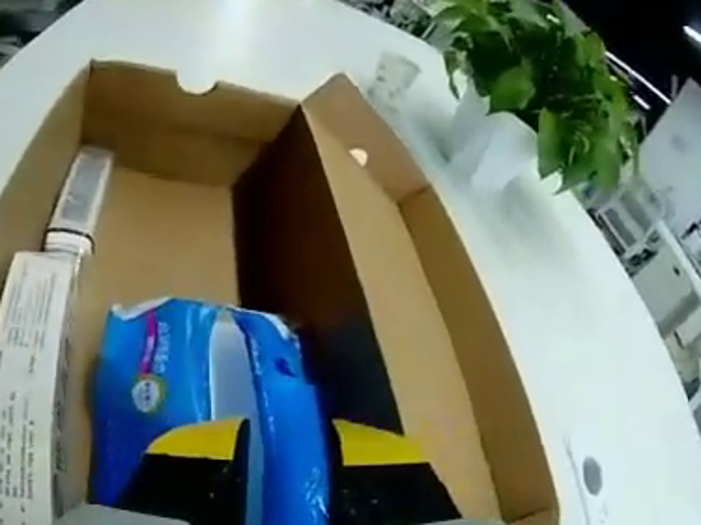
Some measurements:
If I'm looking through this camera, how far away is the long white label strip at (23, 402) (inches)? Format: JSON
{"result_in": 4}
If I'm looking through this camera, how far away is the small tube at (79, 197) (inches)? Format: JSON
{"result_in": 7}
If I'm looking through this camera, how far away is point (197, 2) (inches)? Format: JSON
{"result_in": 24}
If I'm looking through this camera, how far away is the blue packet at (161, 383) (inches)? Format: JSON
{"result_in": 5}
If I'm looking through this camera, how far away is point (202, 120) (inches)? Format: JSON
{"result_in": 10}
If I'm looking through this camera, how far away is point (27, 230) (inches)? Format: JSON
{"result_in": 5}
